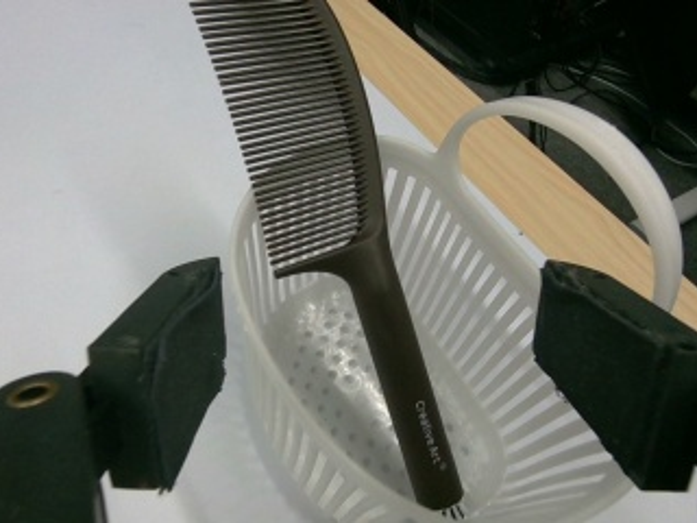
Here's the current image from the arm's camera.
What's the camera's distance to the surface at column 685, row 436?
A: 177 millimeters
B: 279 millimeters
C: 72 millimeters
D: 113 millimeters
C
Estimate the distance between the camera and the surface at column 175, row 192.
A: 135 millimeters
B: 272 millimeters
B
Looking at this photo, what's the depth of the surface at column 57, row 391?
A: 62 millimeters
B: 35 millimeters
A
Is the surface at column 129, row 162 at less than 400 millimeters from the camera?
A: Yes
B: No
A
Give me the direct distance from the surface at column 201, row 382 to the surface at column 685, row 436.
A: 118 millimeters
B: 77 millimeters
B
